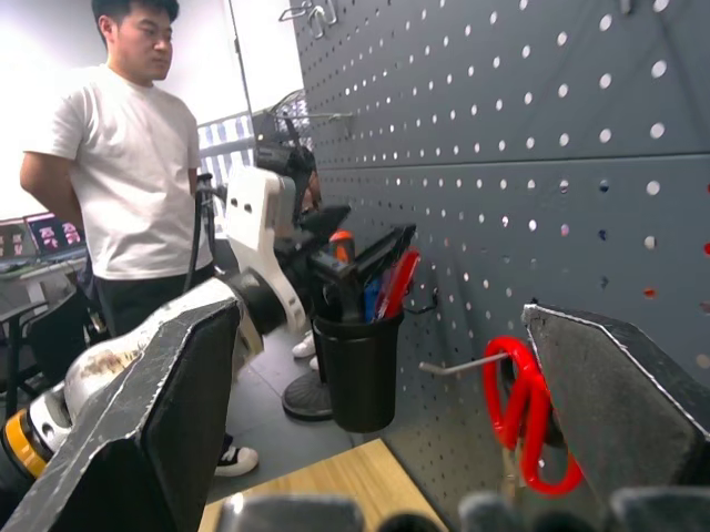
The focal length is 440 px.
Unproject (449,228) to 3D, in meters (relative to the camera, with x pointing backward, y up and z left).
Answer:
(-0.347, 0.029, -0.078)

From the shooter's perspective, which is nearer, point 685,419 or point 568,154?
point 685,419

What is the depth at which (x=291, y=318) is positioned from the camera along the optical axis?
29.8 cm

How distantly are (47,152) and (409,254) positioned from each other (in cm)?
94.9

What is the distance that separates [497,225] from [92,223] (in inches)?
39.31

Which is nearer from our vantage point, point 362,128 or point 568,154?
point 568,154

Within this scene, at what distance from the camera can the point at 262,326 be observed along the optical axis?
0.29m

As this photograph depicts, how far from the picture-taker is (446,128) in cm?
32.2

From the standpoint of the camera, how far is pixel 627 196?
0.656 feet

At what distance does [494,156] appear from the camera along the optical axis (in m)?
0.28

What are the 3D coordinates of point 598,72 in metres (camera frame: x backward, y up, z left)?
(-0.200, 0.089, -0.114)

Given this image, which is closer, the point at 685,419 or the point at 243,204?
the point at 685,419

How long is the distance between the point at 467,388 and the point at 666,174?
0.797 ft

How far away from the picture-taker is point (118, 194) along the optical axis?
3.275 feet

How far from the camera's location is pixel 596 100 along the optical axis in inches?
8.02

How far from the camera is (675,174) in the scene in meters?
0.18

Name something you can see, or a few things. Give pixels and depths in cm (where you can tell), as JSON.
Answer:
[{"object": "person", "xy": [132, 177], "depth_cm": 100.2}, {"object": "black cup", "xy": [357, 371]}]

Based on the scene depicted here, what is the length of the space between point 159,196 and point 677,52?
3.378ft
